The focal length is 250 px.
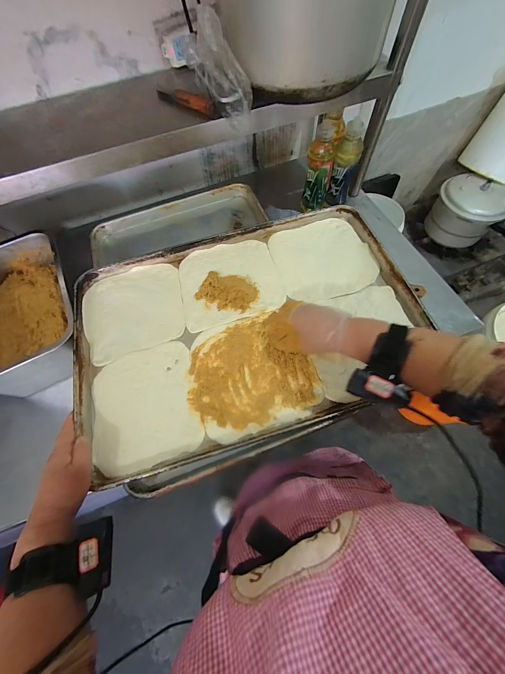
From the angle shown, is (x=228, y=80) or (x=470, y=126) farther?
(x=470, y=126)

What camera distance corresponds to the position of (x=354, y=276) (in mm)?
496

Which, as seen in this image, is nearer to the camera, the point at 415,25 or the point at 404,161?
the point at 415,25

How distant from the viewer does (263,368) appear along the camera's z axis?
432 millimetres

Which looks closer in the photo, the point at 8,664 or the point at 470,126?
the point at 8,664

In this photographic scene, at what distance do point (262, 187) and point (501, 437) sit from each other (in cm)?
99.7

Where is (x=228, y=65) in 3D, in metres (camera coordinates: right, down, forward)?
(-0.042, -0.487, 0.454)

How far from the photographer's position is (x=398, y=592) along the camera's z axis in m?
0.180

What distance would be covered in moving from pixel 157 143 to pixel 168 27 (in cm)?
31.0

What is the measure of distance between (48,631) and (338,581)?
0.297 m

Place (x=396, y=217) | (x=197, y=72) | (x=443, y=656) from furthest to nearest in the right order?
(x=396, y=217)
(x=197, y=72)
(x=443, y=656)

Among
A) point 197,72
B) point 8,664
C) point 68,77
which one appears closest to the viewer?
point 8,664

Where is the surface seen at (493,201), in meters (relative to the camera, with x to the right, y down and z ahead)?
(1.003, -0.561, 1.053)

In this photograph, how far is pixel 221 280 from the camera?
0.494m

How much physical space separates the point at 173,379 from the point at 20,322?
0.497 metres

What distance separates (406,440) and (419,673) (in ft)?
4.146

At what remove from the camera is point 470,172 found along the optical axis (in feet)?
3.522

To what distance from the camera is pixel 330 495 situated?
33.7 cm

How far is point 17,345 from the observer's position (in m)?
0.604

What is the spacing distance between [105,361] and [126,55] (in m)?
0.724

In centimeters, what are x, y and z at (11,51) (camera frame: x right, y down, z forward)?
(-51.6, -61.0, 54.1)

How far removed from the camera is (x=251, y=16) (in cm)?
44.0

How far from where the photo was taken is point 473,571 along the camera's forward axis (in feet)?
0.572
